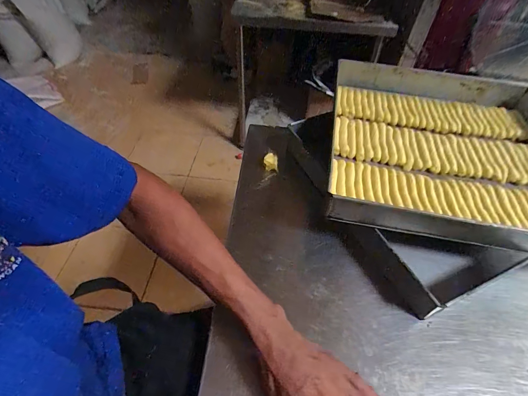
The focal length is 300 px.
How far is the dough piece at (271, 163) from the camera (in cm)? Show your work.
Edges: (270, 152), (270, 171)
True size ≈ 3.9 cm
Size in the image = 171 - 152 = 19 px
Distance = focal length * true size / size in the image = 300 * 3.9 / 19 = 61.6 cm
